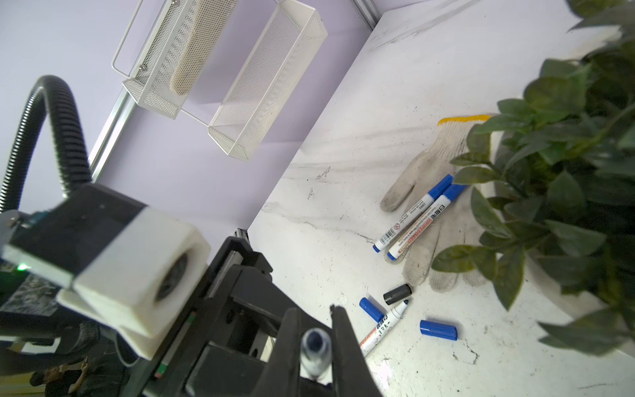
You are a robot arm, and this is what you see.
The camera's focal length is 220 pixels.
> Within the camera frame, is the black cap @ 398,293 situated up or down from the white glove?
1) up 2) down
2
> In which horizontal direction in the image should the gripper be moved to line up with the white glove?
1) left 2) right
2
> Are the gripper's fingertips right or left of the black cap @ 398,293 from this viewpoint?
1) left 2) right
1
